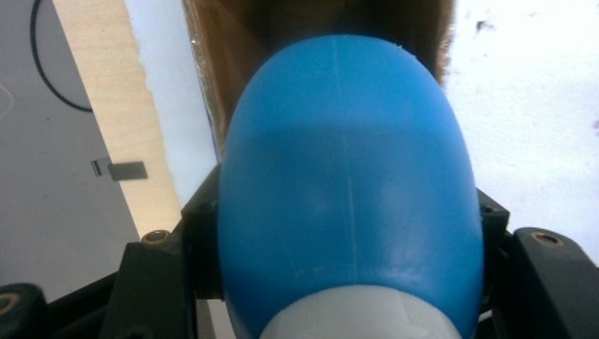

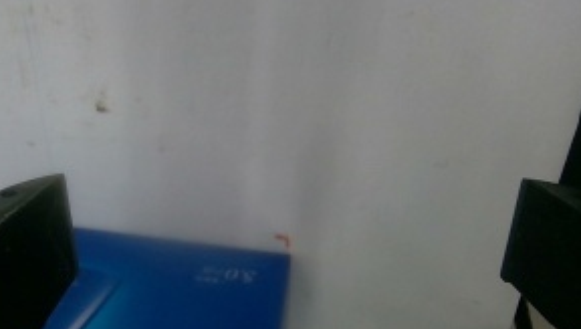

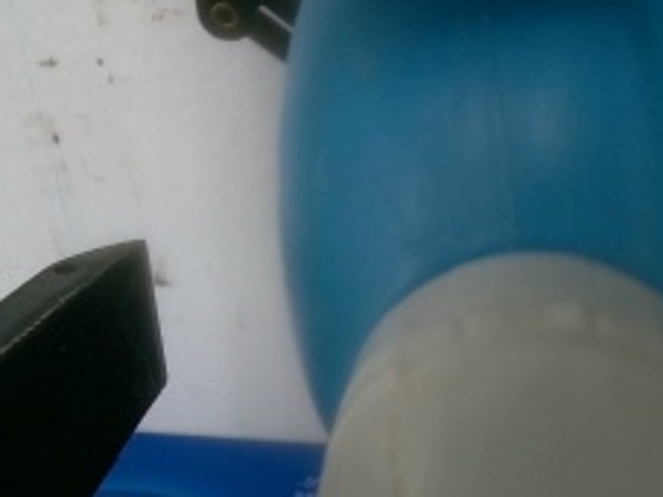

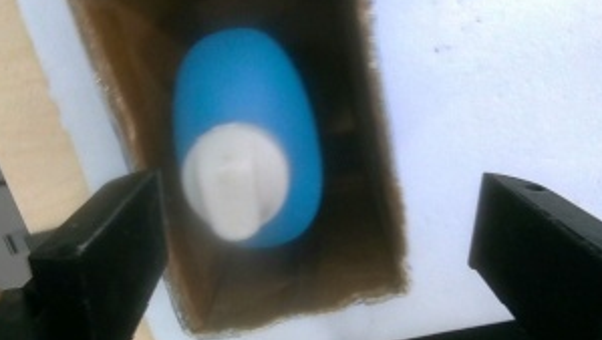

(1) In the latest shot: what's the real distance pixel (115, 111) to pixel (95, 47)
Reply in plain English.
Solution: About 23 millimetres.
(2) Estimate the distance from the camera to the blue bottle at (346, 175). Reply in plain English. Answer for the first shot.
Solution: The camera is 64 millimetres from the blue bottle at (346, 175).
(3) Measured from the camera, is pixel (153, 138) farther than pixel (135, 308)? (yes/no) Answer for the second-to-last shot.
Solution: yes
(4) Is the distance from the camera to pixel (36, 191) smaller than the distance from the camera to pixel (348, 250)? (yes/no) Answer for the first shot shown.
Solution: no
